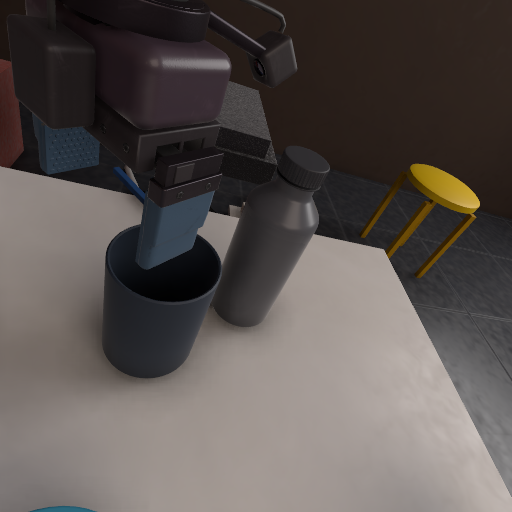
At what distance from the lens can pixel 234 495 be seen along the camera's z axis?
0.280 meters

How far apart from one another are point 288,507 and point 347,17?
230.5 cm

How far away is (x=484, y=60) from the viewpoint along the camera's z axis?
2.168m

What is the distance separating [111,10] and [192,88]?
1.58 inches

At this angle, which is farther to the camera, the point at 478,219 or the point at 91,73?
the point at 478,219

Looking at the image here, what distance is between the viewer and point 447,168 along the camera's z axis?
2684 mm

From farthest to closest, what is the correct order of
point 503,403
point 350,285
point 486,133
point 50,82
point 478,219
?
point 478,219, point 486,133, point 503,403, point 350,285, point 50,82

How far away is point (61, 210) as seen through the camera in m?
0.440

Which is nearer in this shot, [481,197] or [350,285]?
[350,285]

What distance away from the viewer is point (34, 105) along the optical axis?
15.5cm

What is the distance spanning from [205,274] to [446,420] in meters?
0.323

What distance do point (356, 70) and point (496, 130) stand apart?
1175 mm

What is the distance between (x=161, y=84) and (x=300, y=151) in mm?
179

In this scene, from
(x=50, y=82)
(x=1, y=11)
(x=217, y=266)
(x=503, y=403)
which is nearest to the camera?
(x=50, y=82)

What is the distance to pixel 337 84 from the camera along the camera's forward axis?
2191 millimetres

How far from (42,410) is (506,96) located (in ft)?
9.822

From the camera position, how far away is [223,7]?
73.61 inches

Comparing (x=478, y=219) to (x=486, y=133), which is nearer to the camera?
(x=486, y=133)

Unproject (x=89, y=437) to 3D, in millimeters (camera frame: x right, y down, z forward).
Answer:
(-130, 142, 276)

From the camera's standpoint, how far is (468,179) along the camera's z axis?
9.093 feet

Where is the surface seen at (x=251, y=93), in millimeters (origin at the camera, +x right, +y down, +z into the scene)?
(-16, -584, 1269)

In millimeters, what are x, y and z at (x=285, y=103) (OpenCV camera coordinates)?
(188, -970, 2243)

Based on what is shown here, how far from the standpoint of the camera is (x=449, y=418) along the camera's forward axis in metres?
0.405
